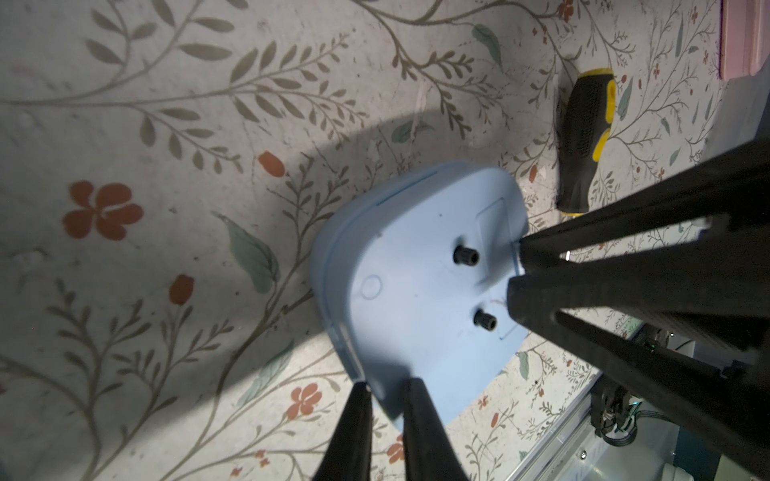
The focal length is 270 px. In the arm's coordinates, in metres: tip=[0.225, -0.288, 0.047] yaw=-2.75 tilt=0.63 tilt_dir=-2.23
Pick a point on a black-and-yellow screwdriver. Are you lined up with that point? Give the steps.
Black-and-yellow screwdriver: at (583, 138)
Where the gripper would land if lowered vertically: (384, 393)
Gap right in the image ≈ 0.151 m
Gap up in the image ≈ 0.096 m
Image right, in the arm's axes = (cos(yaw), sin(yaw)) = (cos(-2.75), sin(-2.75)) = (-0.924, -0.382)
Image up, in the arm's axes = (-sin(yaw), cos(yaw)) = (0.382, -0.924)
Move = gap right · image right + gap up · image up = 0.151 · (-0.924, -0.382) + 0.096 · (0.382, -0.924) = (-0.103, -0.146) m
New position = tip + move = (0.225, -0.288) + (-0.103, -0.146) = (0.122, -0.434) m
Length of the move = √((-0.103)² + (-0.146)²) = 0.179 m
Lined up (within 0.02 m)? 0.179 ≥ 0.02, so no
